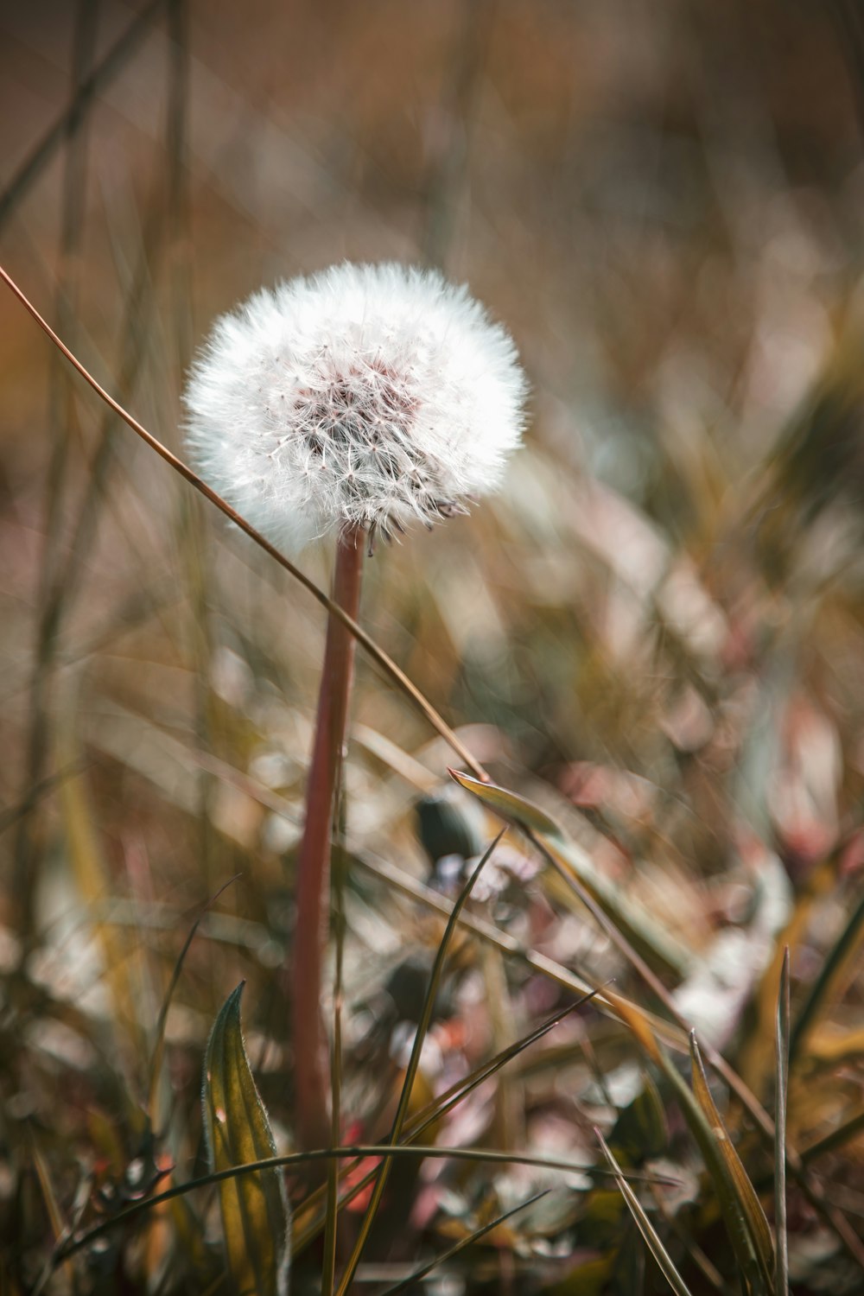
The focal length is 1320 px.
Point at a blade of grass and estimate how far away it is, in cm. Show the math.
Position in the image: (327, 1153)
Opposite edges: (57, 1247), (669, 1179)
Size in the image = sqrt((669 - 57)^2 + (1247 - 1179)^2) = 616 px
Real size: about 7.4 cm
Distance from the camera = focal length * real size / size in the image = 1320 * 7.4 / 616 = 15.9 cm
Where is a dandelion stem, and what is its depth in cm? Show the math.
Position in the image: (319, 849)
Opposite edges: (303, 1145), (345, 533)
Size in the image = sqrt((345 - 303)^2 + (1145 - 533)^2) = 613 px
Real size: about 8.4 cm
Distance from the camera = focal length * real size / size in the image = 1320 * 8.4 / 613 = 18.1 cm
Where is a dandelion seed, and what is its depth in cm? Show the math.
Position in the image: (354, 403)
Opposite edges: (188, 427), (524, 380)
Size in the image = sqrt((524 - 188)^2 + (427 - 380)^2) = 339 px
Real size: about 4.6 cm
Distance from the camera = focal length * real size / size in the image = 1320 * 4.6 / 339 = 17.9 cm
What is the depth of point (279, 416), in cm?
17.6
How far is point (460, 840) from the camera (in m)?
0.20
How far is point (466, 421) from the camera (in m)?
0.18
